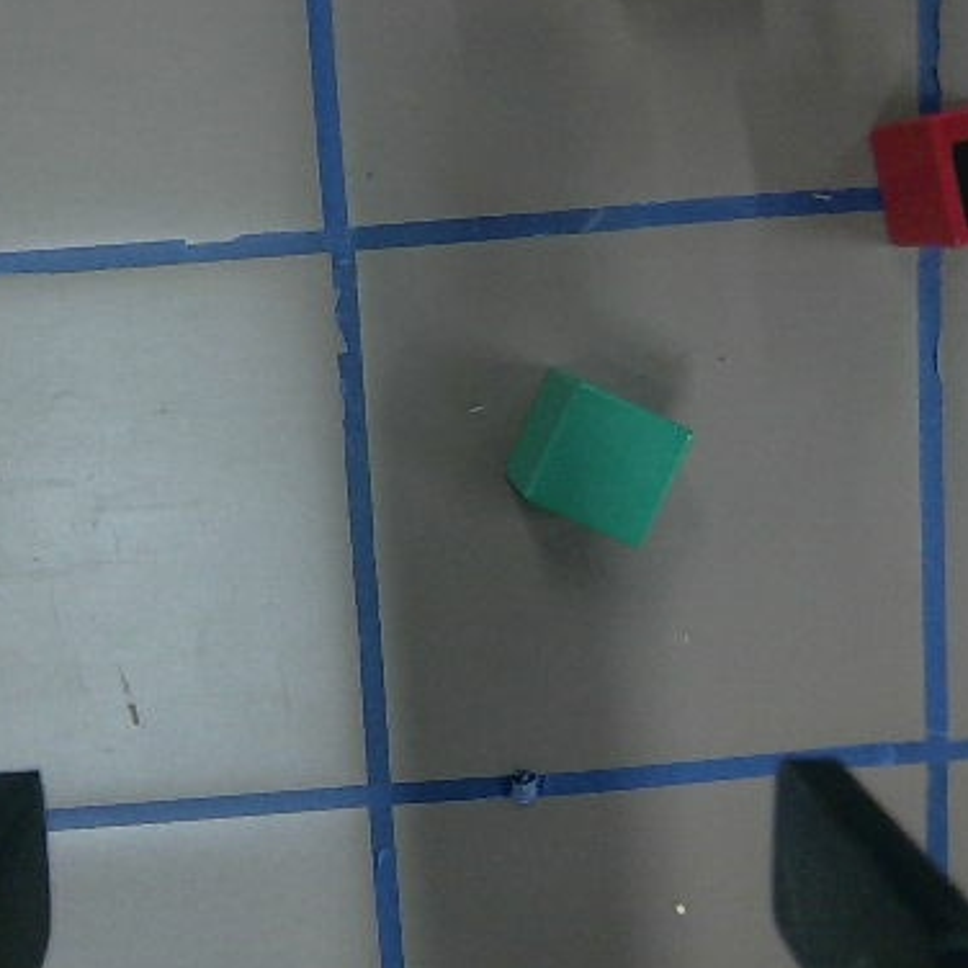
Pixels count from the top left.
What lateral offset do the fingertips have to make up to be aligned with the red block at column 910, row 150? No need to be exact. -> 9 inches right
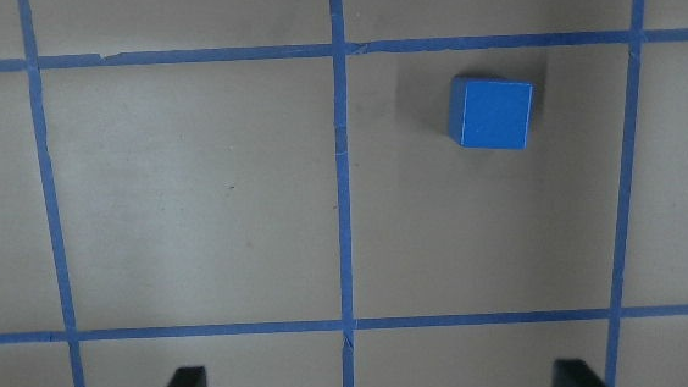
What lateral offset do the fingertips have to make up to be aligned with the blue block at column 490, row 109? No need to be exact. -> 4 inches right
